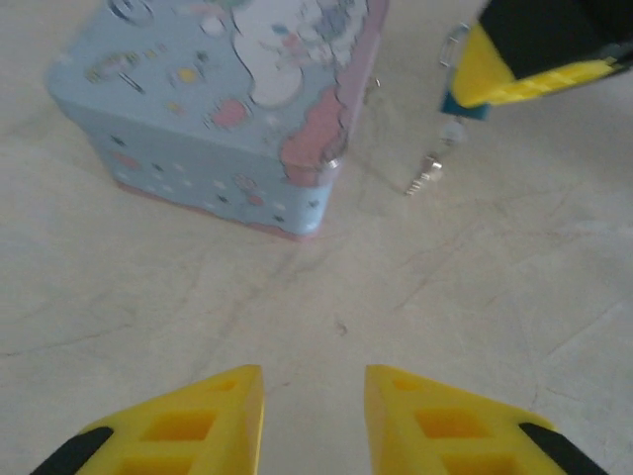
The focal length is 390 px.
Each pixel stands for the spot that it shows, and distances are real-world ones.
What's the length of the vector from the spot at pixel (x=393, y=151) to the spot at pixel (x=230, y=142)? 0.130 m
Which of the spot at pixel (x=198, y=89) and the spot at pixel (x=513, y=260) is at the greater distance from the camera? The spot at pixel (x=513, y=260)
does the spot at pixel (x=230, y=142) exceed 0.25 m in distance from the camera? No
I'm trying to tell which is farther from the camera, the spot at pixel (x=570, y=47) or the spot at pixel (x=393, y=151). The spot at pixel (x=393, y=151)
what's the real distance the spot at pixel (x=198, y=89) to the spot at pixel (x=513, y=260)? 0.193 m
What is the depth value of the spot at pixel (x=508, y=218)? 0.238 m
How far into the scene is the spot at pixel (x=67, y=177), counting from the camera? 0.223 m
